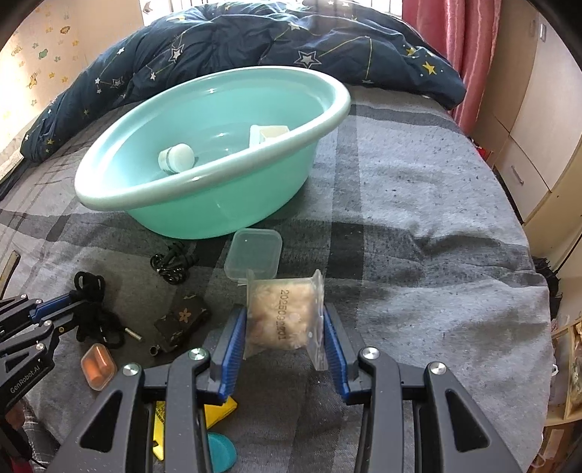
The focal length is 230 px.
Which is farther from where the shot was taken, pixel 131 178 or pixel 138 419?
pixel 131 178

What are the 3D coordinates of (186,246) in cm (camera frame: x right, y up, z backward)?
(-9.4, -0.8, -19.4)

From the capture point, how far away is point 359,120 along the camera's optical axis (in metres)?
0.32

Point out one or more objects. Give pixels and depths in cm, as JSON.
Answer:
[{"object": "teal basin", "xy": [213, 170], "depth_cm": 10.4}, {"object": "dated plastic pouch", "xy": [285, 315], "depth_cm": 10.3}]

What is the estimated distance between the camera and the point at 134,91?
1.607ft

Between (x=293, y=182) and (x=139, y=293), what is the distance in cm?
16.3

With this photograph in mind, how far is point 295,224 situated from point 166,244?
123mm

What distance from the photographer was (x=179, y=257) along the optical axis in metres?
0.18

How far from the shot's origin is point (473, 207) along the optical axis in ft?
0.64

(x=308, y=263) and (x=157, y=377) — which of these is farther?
(x=308, y=263)

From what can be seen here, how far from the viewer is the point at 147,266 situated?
0.598 ft

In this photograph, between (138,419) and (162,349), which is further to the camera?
(162,349)

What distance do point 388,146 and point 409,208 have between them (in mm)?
117

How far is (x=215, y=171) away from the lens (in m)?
0.10

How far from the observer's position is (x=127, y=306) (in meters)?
0.16

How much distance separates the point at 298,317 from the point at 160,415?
100mm

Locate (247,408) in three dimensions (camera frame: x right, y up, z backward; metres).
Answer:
(-0.027, -0.109, -0.116)

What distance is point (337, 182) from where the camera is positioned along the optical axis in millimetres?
233
